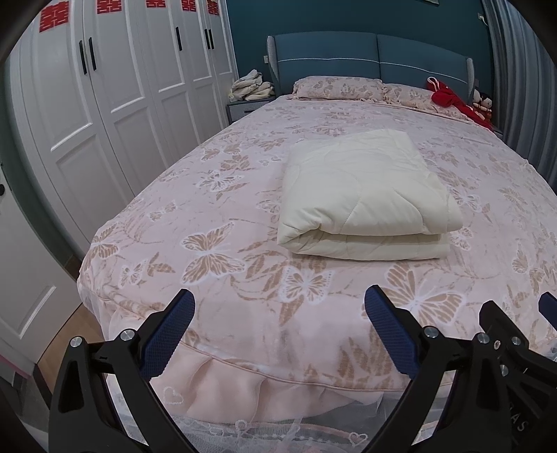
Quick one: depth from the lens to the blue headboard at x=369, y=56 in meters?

1.264m

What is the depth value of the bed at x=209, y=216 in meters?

0.405m

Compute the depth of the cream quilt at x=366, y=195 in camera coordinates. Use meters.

0.239m

